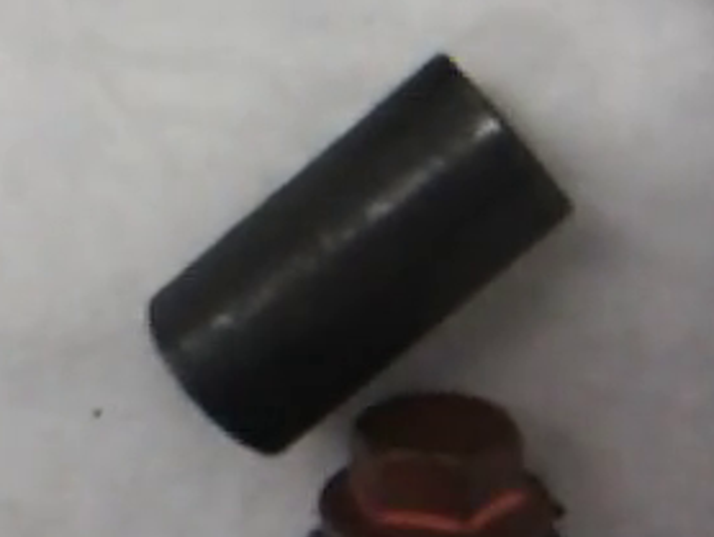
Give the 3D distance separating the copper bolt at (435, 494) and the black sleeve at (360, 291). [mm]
17 millimeters
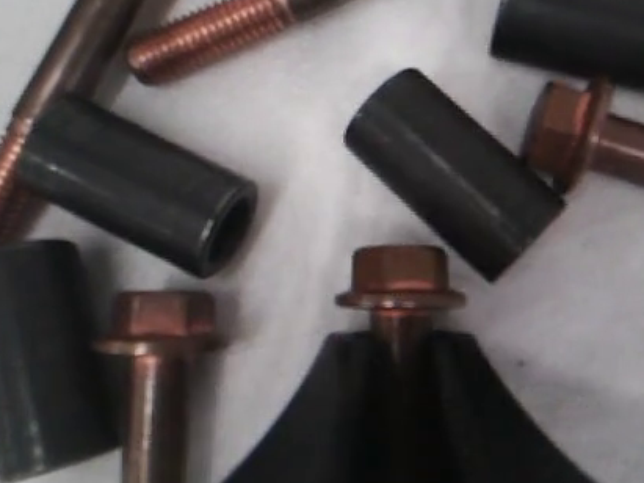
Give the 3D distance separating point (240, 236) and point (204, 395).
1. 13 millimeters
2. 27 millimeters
2
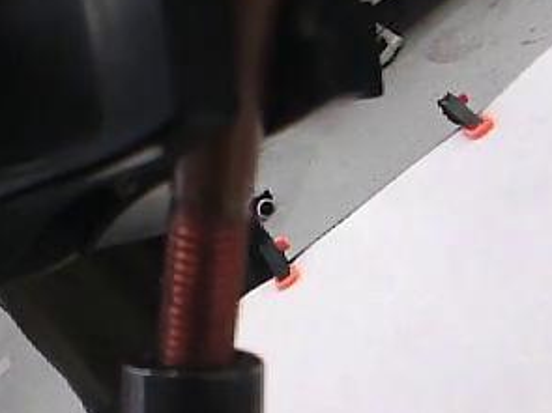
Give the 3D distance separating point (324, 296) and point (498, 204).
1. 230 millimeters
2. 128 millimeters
2
